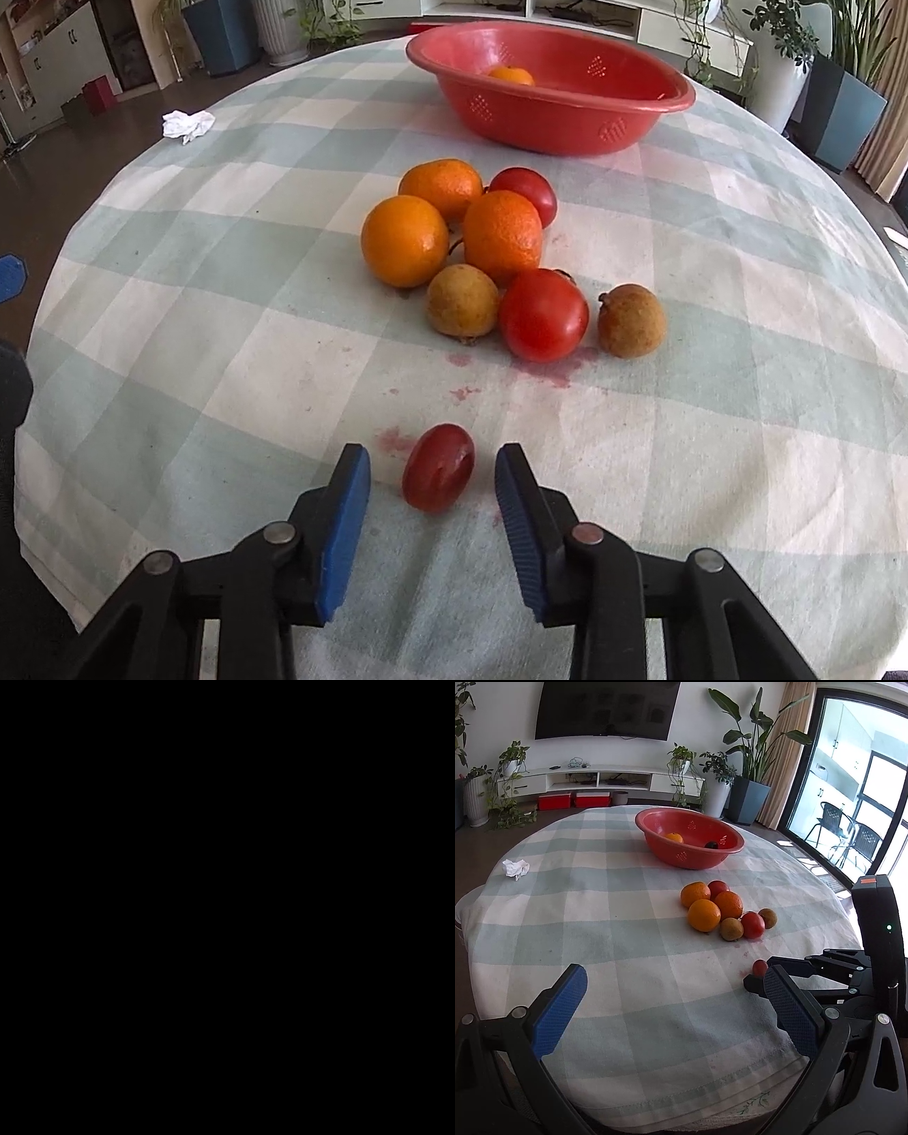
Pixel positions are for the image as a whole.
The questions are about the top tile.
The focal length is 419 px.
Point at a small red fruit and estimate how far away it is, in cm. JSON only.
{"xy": [437, 477], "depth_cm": 11.6}
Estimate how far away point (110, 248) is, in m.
0.211
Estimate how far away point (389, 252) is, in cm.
15.6
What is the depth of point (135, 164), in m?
0.272
